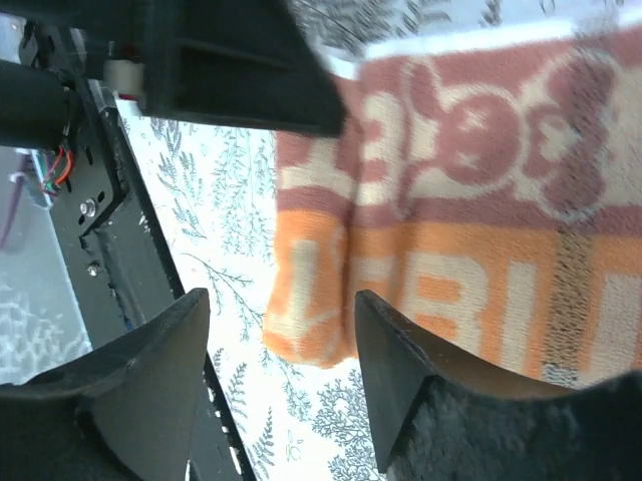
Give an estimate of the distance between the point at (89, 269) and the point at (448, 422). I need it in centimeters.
About 33.1 centimeters
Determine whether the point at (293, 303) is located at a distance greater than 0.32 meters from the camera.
No
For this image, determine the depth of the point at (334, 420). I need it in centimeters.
About 22.2 centimeters
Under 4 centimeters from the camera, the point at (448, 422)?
No
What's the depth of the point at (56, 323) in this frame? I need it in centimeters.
About 37.5 centimeters
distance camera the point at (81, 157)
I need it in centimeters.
About 32.4 centimeters
